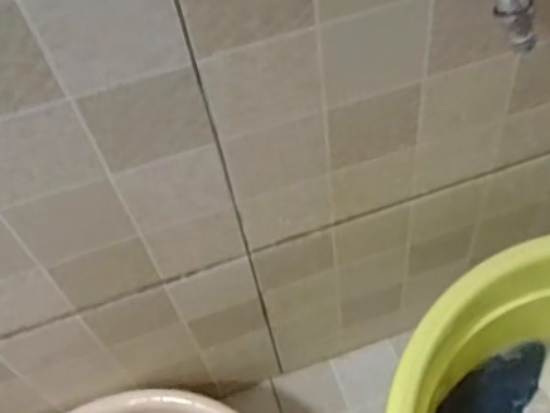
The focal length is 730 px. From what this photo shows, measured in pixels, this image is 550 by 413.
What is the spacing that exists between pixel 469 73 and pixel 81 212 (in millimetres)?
292

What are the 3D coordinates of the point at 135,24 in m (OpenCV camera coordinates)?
(-0.073, -0.096, 0.403)

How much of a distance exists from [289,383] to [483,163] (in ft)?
1.229

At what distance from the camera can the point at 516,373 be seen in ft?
2.097

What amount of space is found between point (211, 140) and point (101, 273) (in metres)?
0.156

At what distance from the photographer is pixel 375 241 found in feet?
2.191

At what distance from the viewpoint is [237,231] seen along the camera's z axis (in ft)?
1.947

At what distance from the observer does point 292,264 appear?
65.5cm

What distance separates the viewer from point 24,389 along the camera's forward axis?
69.9 cm

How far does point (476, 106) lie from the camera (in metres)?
0.556

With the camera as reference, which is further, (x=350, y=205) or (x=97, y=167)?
(x=350, y=205)

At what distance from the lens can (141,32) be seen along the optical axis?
1.342ft

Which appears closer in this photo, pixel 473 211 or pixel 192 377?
pixel 473 211

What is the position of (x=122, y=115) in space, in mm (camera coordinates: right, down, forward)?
(-91, -54, 455)

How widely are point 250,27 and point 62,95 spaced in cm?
11.3

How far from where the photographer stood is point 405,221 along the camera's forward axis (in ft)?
2.155

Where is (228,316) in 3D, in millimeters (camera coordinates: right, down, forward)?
(-44, 107, 701)

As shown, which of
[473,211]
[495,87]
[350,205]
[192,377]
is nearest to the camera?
[495,87]

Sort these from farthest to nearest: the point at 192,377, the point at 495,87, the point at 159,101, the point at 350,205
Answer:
the point at 192,377 > the point at 350,205 > the point at 495,87 > the point at 159,101

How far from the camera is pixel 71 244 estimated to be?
0.537 meters

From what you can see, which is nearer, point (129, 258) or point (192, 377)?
point (129, 258)

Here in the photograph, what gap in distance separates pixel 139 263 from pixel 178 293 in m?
0.062

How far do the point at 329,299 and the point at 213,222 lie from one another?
0.209m
